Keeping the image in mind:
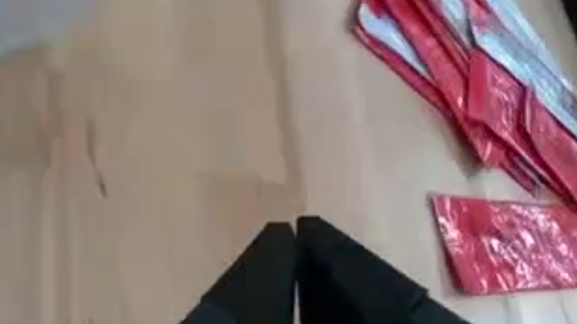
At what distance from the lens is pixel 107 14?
21.1 cm

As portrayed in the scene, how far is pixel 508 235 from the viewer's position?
0.31 m

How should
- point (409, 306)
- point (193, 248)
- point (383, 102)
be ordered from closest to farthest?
point (409, 306)
point (193, 248)
point (383, 102)

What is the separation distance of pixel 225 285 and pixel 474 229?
23.7cm

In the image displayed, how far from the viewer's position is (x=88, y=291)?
0.561ft

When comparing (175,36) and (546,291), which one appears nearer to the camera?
(175,36)

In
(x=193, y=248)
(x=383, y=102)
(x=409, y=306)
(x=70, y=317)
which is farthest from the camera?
(x=383, y=102)

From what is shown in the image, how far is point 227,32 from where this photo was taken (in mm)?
244

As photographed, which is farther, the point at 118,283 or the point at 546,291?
the point at 546,291

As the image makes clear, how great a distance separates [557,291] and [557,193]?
61 mm

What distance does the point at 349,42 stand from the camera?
0.29 m

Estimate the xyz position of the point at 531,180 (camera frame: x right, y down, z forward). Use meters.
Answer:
(0.130, 0.010, 0.340)

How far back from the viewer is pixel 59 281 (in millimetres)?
167

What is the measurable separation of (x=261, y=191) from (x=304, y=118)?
0.04 meters

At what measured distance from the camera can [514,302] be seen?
290 mm

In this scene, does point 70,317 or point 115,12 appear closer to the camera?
point 70,317

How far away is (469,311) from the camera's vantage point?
268 mm

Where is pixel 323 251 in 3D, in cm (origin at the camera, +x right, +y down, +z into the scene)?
(0.5, 1.3, 9.0)

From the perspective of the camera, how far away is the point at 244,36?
0.25m

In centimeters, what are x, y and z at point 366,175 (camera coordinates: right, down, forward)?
(3.2, 0.5, 26.4)

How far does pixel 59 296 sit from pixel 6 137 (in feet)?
0.16

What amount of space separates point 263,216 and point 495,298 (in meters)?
0.13

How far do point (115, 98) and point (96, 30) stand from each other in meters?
0.03
